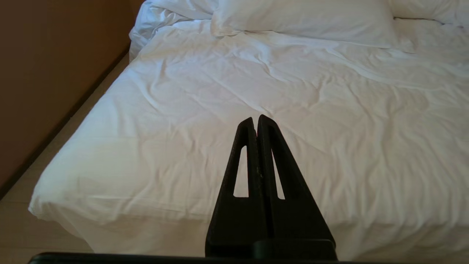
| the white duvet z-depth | 54.3 centimeters |
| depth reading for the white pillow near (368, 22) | 89.8 centimeters |
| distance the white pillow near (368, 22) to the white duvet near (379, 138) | 59.2 centimeters |
